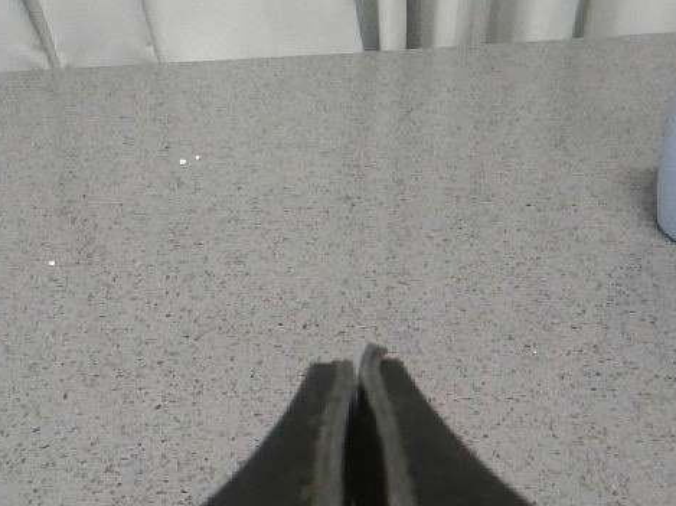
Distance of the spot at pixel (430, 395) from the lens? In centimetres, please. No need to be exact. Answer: 36 centimetres
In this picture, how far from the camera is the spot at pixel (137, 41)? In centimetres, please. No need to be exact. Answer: 66 centimetres
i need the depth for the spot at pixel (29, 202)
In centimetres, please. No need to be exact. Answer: 50 centimetres
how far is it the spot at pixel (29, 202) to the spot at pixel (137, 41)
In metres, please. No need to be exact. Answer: 0.23 metres
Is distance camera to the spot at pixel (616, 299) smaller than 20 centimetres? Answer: No
